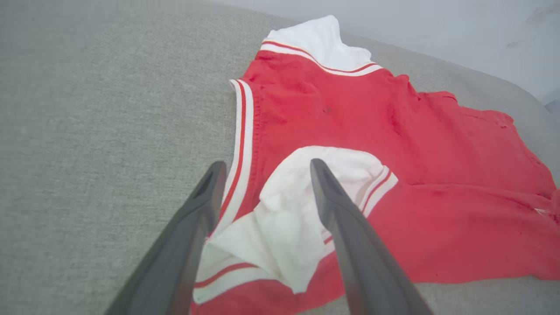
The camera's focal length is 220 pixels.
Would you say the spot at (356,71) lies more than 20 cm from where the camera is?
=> Yep.
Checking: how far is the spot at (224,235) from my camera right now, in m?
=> 0.14 m.
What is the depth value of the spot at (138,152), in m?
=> 0.16 m.
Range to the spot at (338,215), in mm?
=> 75 mm.
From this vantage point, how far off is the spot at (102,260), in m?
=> 0.13 m.
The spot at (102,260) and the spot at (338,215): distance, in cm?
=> 14 cm.
